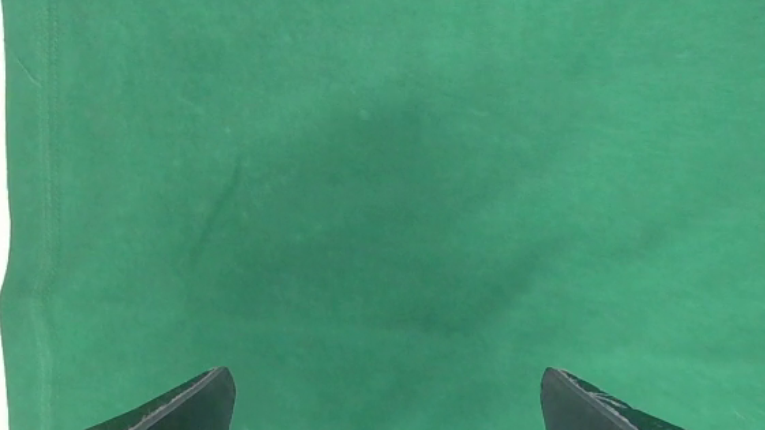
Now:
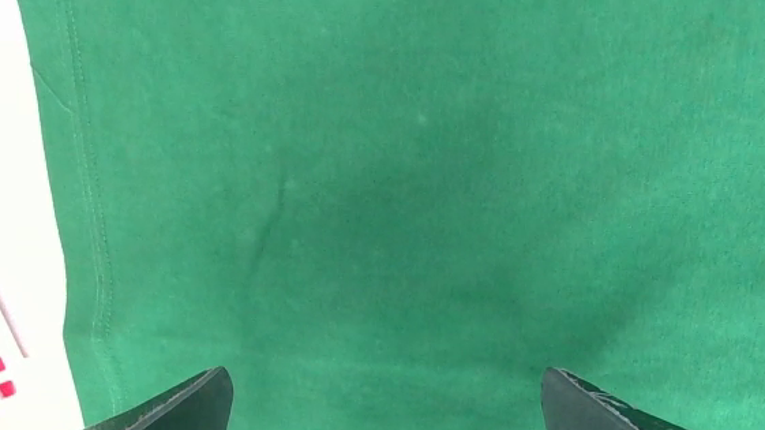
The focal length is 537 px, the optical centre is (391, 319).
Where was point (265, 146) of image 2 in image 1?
[226, 128]
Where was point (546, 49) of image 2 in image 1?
[465, 67]
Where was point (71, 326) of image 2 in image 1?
[9, 291]
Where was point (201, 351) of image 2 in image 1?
[143, 315]
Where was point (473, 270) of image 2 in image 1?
[402, 242]
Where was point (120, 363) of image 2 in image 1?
[56, 329]
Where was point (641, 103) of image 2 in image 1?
[536, 113]
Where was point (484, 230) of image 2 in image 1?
[412, 208]
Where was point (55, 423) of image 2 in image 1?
out of view
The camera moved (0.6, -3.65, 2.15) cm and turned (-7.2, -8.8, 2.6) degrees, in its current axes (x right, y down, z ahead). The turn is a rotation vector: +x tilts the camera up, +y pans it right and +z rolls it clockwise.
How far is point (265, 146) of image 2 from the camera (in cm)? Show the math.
Match in image 1: (226, 128)
Lens distortion: small
Corrected for the turn = (226, 128) rotated by (7.2, 8.8, -2.6) degrees = (297, 63)
Shift in y = 63 - 146 = -83 px
Pixels from centre = 63 - 319 = -256 px
Depth = (focal length · move down - pixels from centre · move ahead) / shift = (537 · (-3.65) - (-256) · 2.15) / (-83) = (-1960.05 - (-550.4)) / (-83) = -1409.65 / (-83) = 17.0 cm
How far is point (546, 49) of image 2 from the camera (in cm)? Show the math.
Match in image 1: (465, 67)
Lens distortion: small
Corrected for the turn = (465, 67) rotated by (7.2, 8.8, -2.6) degrees = (546, -37)
Shift in y = -37 - 49 = -86 px
Pixels from centre = -37 - 319 = -356 px
Depth = (focal length · move down - pixels from centre · move ahead) / shift = (537 · (-3.65) - (-356) · 2.15) / (-86) = (-1960.05 - (-765.4)) / (-86) = -1194.65 / (-86) = 13.9 cm
